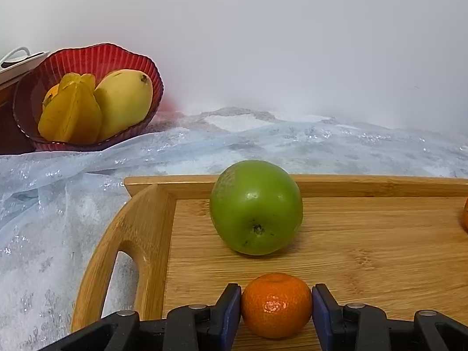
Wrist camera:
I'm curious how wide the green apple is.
Approx. 5.5 centimetres
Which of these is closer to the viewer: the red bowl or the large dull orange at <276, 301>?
The large dull orange
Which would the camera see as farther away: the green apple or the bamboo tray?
The bamboo tray
